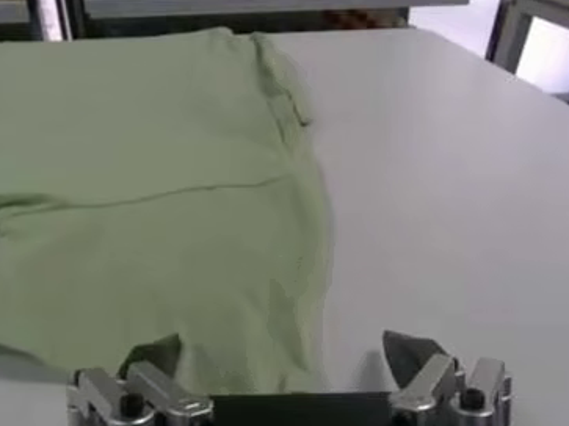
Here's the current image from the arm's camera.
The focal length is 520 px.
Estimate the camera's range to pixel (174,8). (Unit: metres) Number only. 1.069
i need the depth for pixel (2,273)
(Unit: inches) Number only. 10.2
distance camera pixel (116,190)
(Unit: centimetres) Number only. 34.0
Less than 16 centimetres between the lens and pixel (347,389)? no
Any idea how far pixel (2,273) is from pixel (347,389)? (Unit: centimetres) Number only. 18.0
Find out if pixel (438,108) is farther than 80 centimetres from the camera no
